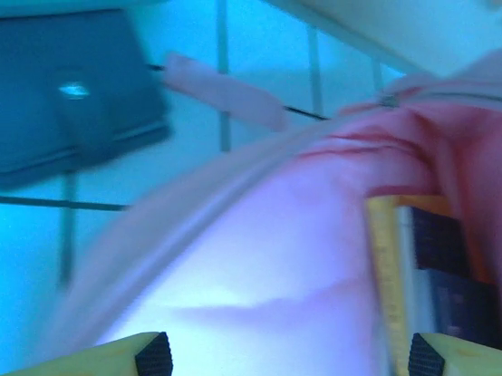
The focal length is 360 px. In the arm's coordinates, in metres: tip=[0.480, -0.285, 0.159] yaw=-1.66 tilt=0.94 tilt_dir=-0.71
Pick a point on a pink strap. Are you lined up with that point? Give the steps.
Pink strap: at (188, 76)
Where the gripper would land, going straight down: (130, 329)
Offset right in the image ~ 0.022 m
Offset up in the image ~ 0.175 m
Image right, in the arm's axes = (cos(yaw), sin(yaw)) = (cos(-1.66), sin(-1.66)) = (-0.089, -0.996)
Image up, in the arm's axes = (-sin(yaw), cos(yaw)) = (0.996, -0.089)
Move = offset right * image right + offset up * image up = 0.022 * (-0.089, -0.996) + 0.175 * (0.996, -0.089) = (0.172, -0.037) m
Target = tip + move = (0.480, -0.285) + (0.172, -0.037) = (0.652, -0.322) m
Length of the move = sqrt(0.172**2 + (-0.037)**2) = 0.176 m
Lined up (within 0.02 m)? 0.176 >= 0.02, so no
